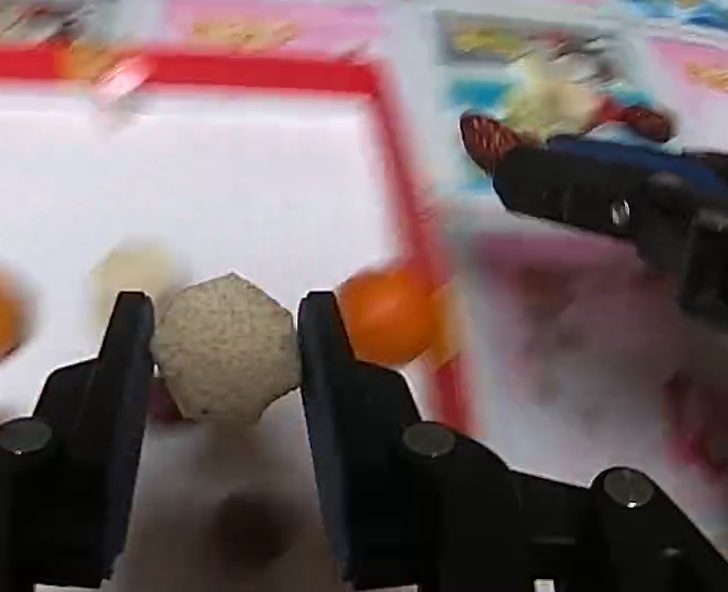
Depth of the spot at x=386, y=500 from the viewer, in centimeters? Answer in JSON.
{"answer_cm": 8.3}
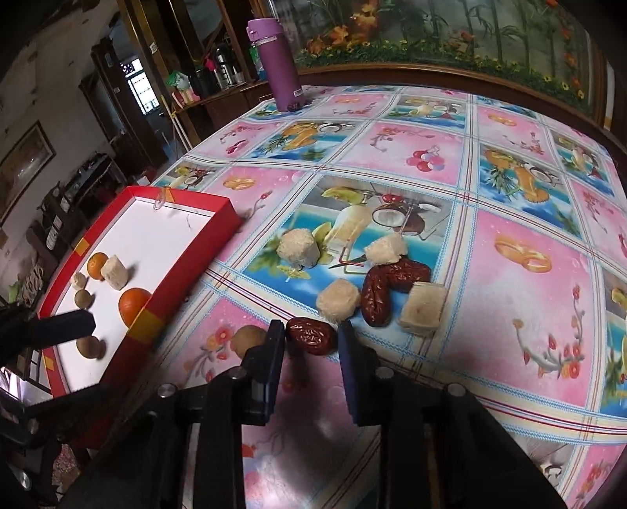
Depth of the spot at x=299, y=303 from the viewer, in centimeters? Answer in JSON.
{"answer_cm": 14.6}
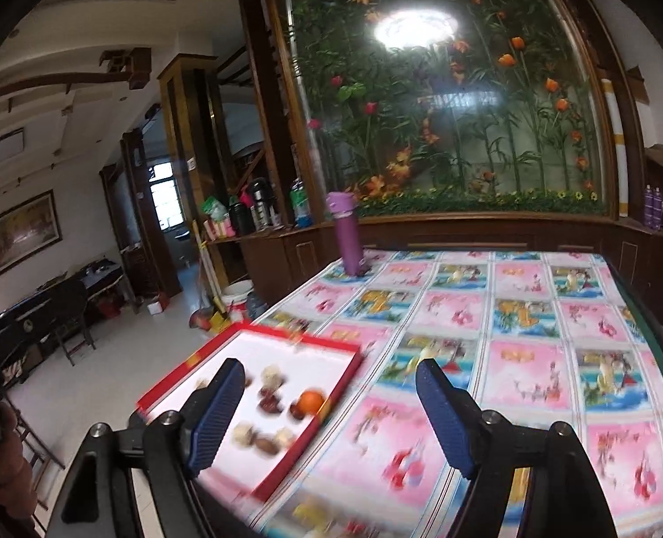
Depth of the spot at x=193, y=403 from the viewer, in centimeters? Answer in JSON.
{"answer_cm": 8.0}
